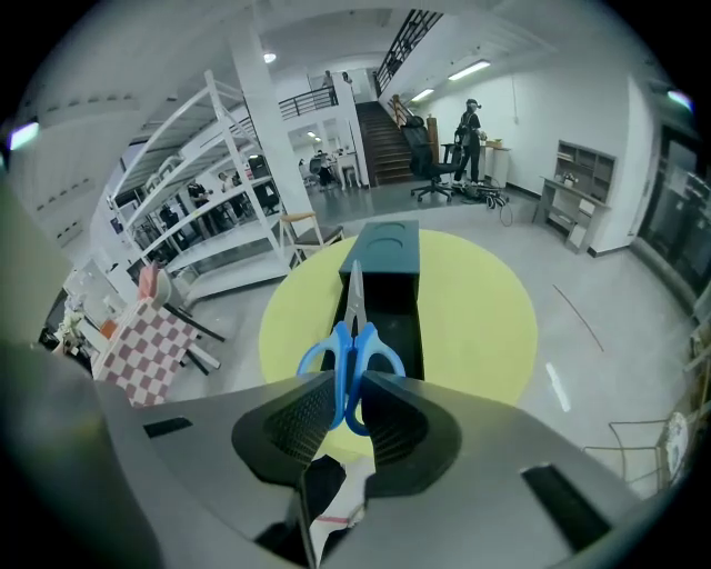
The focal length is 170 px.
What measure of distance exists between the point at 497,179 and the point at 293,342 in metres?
3.791

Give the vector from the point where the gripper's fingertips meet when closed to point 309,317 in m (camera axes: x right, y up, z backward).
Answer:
(-0.086, -0.009, -0.233)

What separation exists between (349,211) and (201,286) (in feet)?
7.107

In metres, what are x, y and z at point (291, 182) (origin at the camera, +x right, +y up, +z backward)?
(-0.607, 1.016, -1.424)

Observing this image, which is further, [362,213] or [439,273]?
[362,213]

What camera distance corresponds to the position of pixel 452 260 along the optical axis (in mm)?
376

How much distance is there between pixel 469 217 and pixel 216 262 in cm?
356.5

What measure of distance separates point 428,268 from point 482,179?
387.4cm

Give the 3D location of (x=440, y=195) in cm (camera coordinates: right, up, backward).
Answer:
(118.9, 127.2, -199.5)

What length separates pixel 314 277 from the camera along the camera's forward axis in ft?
1.438

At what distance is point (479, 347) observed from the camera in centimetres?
21.4

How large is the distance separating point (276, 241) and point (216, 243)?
80.5 cm

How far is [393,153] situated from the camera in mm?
3058

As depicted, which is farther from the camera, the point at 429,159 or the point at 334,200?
the point at 334,200

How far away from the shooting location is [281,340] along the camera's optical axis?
30.7 centimetres

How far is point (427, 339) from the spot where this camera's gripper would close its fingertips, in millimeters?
191

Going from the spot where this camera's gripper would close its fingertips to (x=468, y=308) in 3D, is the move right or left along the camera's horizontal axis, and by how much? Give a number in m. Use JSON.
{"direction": "right", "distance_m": 0.215}

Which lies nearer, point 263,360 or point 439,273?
point 263,360

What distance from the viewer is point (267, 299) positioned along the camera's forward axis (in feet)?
5.113

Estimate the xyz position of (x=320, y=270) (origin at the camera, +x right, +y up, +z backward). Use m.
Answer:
(-0.092, 0.046, -0.455)

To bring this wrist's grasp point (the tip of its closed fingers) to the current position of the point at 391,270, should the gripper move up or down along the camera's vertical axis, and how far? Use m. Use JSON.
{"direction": "up", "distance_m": 0.082}

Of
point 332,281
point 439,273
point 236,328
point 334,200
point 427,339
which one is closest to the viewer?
point 427,339

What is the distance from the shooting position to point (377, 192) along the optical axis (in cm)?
258.0

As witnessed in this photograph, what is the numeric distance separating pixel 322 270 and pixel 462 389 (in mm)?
400

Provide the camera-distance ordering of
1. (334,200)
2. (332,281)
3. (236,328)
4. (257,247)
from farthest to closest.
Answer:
1. (334,200)
2. (257,247)
3. (236,328)
4. (332,281)

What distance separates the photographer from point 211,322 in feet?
4.830

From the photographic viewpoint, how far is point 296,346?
29.4cm
